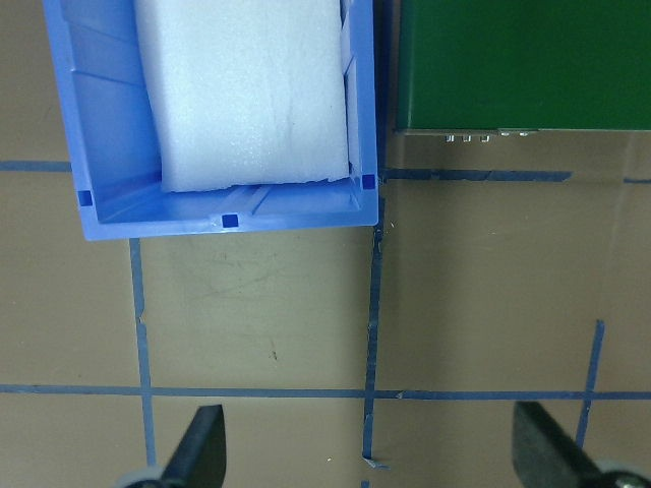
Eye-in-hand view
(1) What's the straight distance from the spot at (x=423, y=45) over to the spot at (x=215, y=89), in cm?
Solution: ~17.5 cm
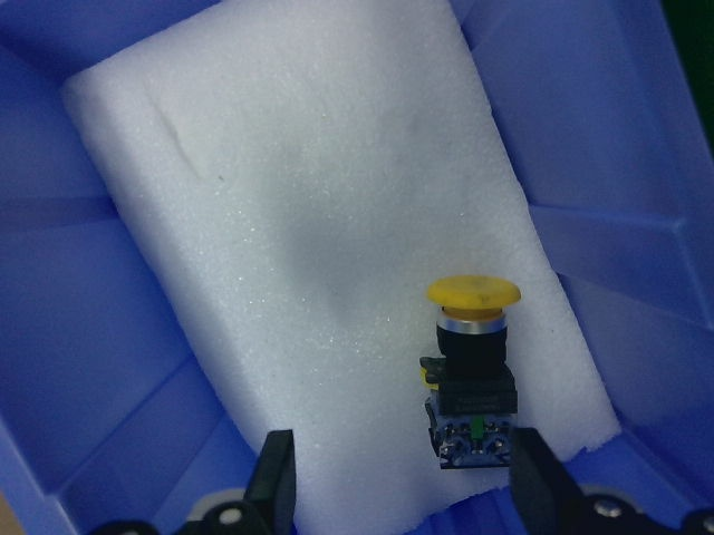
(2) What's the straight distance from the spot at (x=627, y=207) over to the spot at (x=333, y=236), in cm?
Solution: ~12.3 cm
